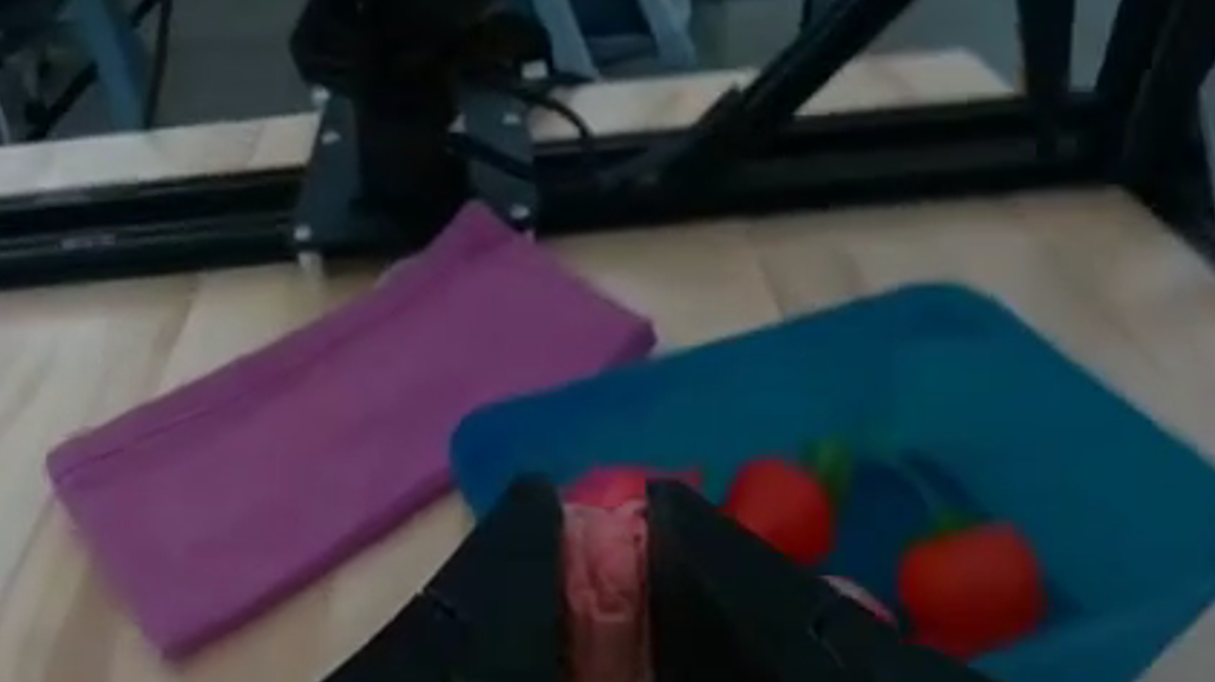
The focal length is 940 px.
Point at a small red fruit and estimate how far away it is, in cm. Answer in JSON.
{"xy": [778, 502], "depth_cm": 28.3}
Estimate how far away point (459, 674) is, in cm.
6.2
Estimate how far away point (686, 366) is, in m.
0.30
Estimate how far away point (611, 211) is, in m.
0.47
